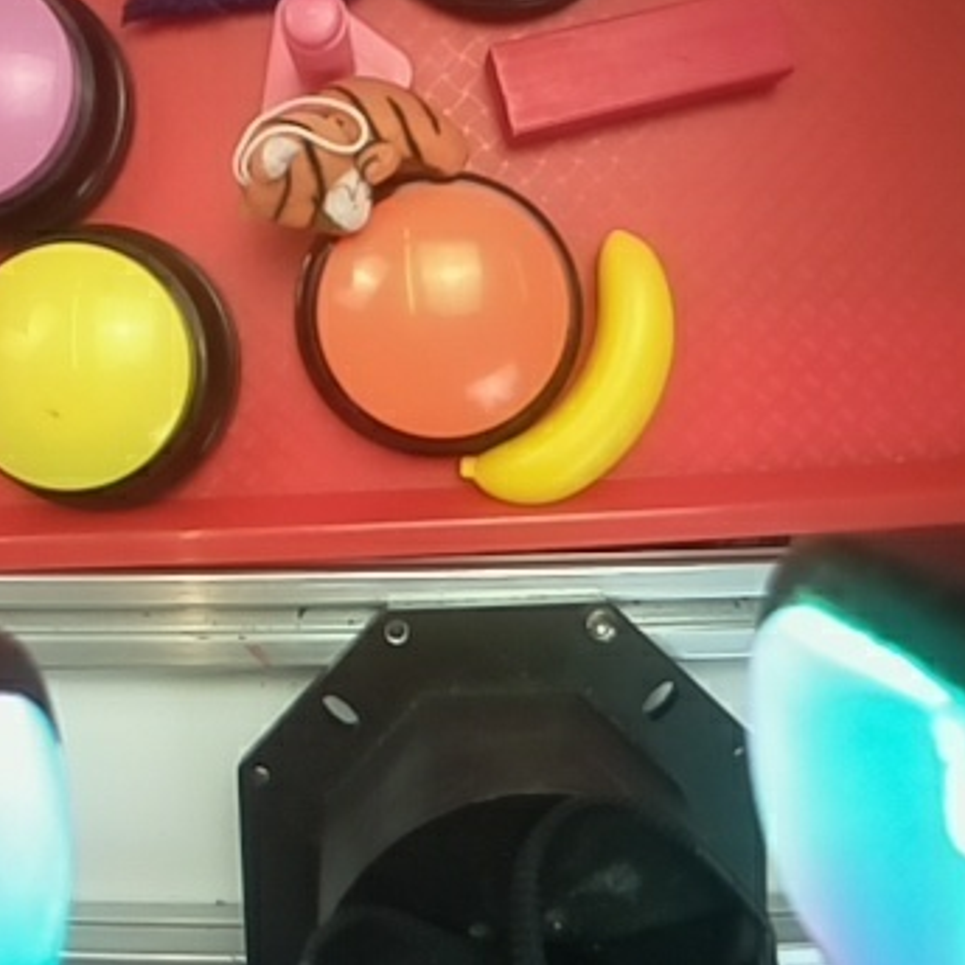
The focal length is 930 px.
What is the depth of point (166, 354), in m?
0.257
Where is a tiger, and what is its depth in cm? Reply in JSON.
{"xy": [346, 150], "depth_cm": 23.7}
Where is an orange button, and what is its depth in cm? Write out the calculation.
Position in the image: (441, 312)
Opposite edges: (340, 410), (549, 227)
Span in pixels = sqrt((549 - 340)^2 + (410 - 227)^2) = 278 px
Actual span: about 7.9 cm
Depth = focal length * actual span / span in pixels = 930 * 7.9 / 278 = 26.4 cm
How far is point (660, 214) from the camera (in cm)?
29.1
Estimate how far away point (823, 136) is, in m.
0.294
